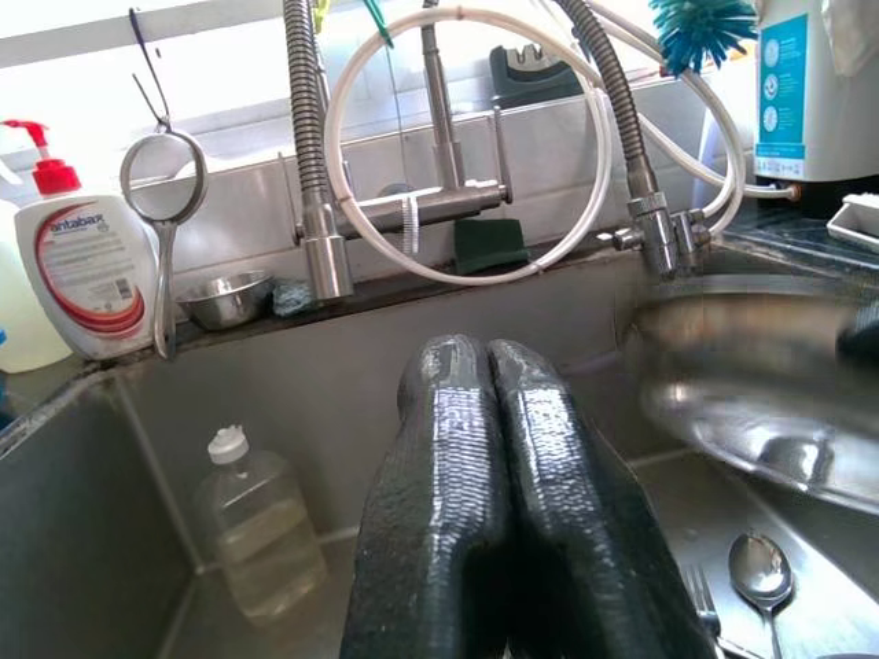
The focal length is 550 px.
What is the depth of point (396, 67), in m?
0.484
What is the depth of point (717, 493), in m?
0.494
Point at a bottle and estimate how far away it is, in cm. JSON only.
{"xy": [261, 534], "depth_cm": 44.9}
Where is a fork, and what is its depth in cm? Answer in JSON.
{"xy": [694, 575], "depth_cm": 42.7}
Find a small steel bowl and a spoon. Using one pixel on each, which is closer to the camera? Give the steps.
Small steel bowl: pixel (224, 302), depth ≈ 46.3 cm
Spoon: pixel (761, 573), depth ≈ 39.1 cm
Depths: 39.1 < 46.3
Closer: spoon
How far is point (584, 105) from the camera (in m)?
0.503
